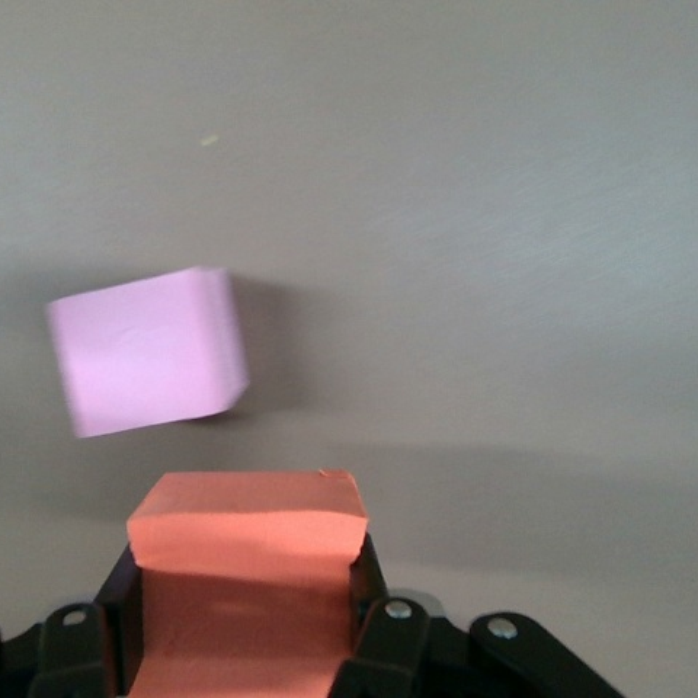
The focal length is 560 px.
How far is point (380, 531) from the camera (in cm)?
29.4
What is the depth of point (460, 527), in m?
0.289
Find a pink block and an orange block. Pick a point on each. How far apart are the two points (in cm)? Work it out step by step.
Pink block: at (149, 351), depth ~ 22.8 cm
Orange block: at (246, 562), depth ~ 12.8 cm
Difference across the image ~ 6.7 cm
Depth difference = 22.8 - 12.8 = 10.0 cm
Straight-line distance = sqrt(difference across the image**2 + depth difference**2) = sqrt(6.7**2 + 10.0**2) = 12.0 cm
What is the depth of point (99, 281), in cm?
28.7
